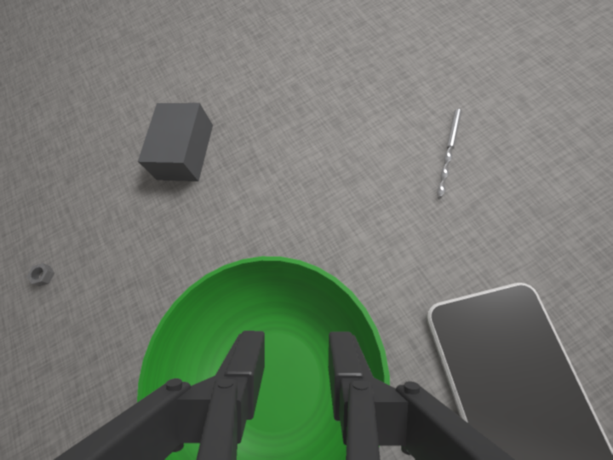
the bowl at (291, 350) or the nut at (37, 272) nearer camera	the bowl
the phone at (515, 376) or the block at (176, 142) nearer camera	the phone
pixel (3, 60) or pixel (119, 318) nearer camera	pixel (119, 318)
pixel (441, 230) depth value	29.1 centimeters
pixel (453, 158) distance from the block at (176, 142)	22.8 centimeters
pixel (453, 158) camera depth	31.2 centimeters
